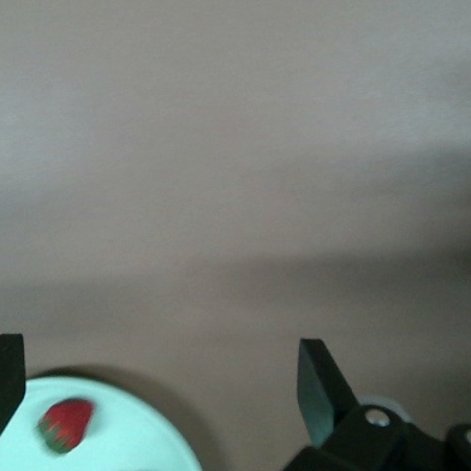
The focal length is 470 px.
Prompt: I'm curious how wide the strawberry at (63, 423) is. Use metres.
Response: Side to side, the width of the strawberry at (63, 423) is about 0.030 metres.

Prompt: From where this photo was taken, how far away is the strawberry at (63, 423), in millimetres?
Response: The strawberry at (63, 423) appears at a camera distance of 305 millimetres.

